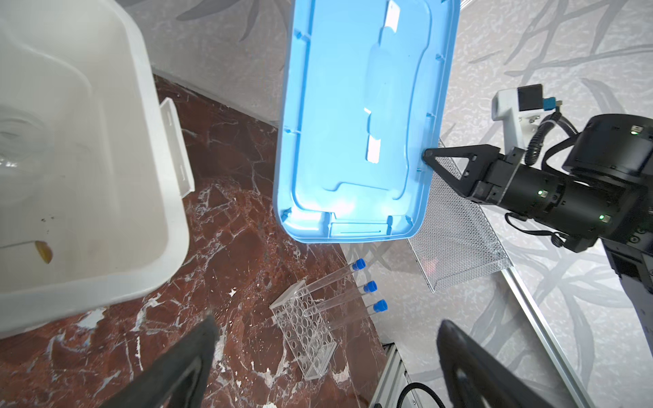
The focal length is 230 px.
The horizontal offset in the image from the tool tip to the white bin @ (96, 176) is 7.5 inches left.
The estimated depth of the white bin from the camera is 7.6 inches.
Moving straight along its axis, the tool tip reaches the level of the blue lid @ (370, 53) after 9.2 inches.
The horizontal offset in the image from the tool tip to the blue lid @ (370, 53) is 2.1 inches right.
